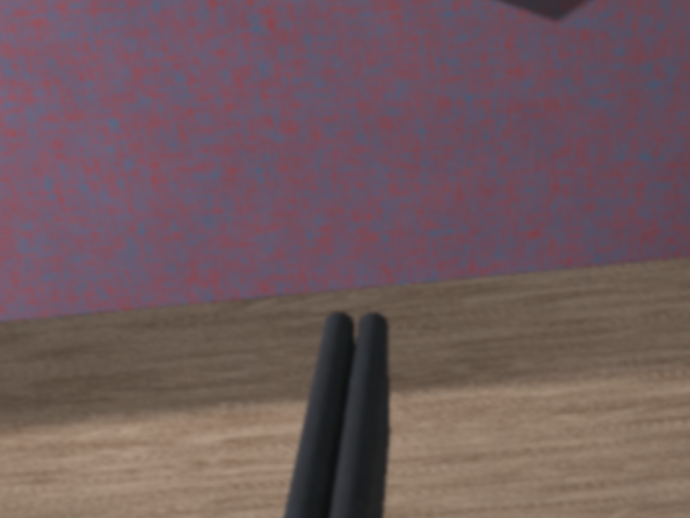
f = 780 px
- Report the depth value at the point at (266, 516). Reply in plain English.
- The estimated depth of the point at (266, 516) from the camera is 6.1 feet.
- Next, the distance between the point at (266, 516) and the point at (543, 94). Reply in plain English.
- Taking depth into account, the point at (266, 516) and the point at (543, 94) are 5.3 feet apart.
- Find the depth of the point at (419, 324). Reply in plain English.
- The depth of the point at (419, 324) is 5.1 feet.
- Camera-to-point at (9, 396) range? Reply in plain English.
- From the viewpoint of this photo, the point at (9, 396) is 5.6 feet away.
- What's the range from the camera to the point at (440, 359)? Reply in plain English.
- The z-distance from the camera to the point at (440, 359) is 5.2 feet.
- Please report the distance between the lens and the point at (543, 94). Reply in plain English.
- Seen from the camera, the point at (543, 94) lies at a depth of 1.4 feet.
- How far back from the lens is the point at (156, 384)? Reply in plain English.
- The camera sees the point at (156, 384) at a depth of 5.5 feet.
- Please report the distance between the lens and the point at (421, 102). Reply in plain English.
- Measured from the camera, the point at (421, 102) is 1.4 feet away.
